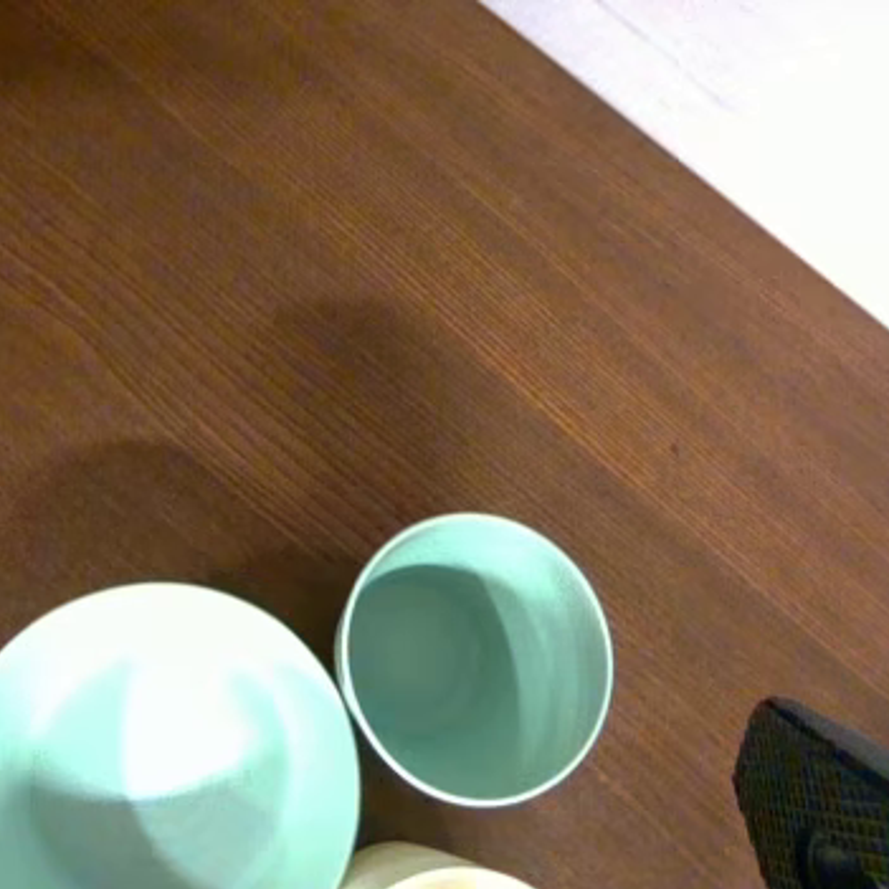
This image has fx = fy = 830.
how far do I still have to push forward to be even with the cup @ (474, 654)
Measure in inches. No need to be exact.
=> 7 inches.
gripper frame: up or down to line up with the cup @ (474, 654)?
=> Down.
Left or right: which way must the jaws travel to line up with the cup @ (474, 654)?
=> Right.
